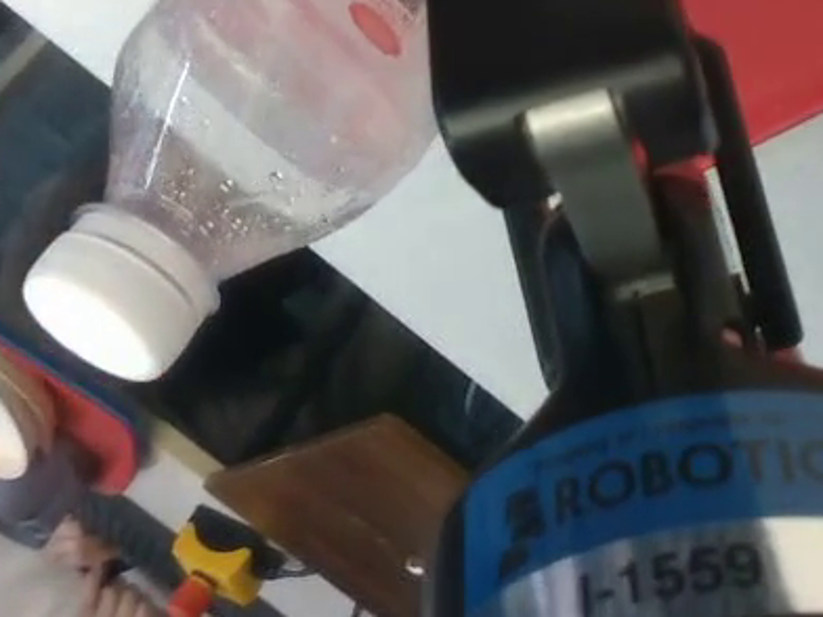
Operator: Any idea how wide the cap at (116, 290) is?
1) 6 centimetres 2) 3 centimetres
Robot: 2)
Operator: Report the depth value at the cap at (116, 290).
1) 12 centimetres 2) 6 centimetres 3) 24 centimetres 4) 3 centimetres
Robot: 3)
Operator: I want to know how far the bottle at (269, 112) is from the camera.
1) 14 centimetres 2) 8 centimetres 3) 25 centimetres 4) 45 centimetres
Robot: 3)
